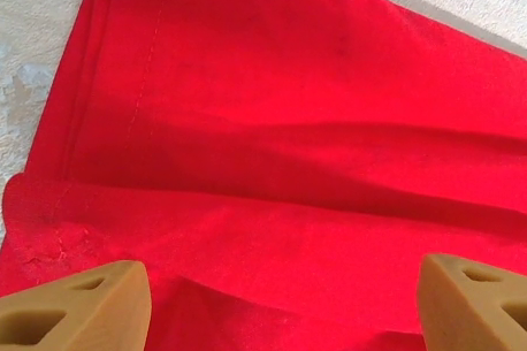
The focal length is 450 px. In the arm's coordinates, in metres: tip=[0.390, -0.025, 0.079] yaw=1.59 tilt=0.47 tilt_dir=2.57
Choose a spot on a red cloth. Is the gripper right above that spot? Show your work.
Red cloth: pixel (264, 132)
Where the gripper would land: (245, 224)
Offset right in the picture ≈ 0.008 m
Offset up in the picture ≈ 0.025 m
Picture right, in the arm's axes = (cos(yaw), sin(yaw)) = (cos(1.59), sin(1.59)) = (-0.019, 1.000)
Picture up, in the arm's axes = (-sin(yaw), cos(yaw)) = (-1.000, -0.019)
Move = offset right × picture right + offset up × picture up = 0.008 × (-0.019, 1.000) + 0.025 × (-1.000, -0.019) = (-0.025, 0.008) m
New position = tip + move = (0.390, -0.025) + (-0.025, 0.008) = (0.365, -0.017) m
Distance to move = √((-0.025)² + 0.008²) = 0.026 m
Lined up (within 0.02 m)? 0.026 ≥ 0.02, so no
